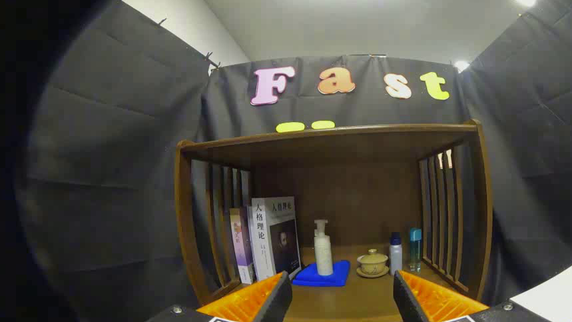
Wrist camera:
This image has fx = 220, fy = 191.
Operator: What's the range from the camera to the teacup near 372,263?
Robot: Roughly 0.455 m from the viewpoint.
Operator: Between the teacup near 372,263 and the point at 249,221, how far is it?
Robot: About 0.336 m.
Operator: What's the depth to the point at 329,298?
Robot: Its depth is about 0.389 m.
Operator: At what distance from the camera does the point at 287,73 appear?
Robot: Looks like 1.355 m.
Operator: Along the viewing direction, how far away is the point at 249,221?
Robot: 0.534 m or so.
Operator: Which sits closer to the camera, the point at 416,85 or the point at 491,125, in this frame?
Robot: The point at 491,125 is closer to the camera.
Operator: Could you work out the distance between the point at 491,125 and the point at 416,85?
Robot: I get 0.589 m.
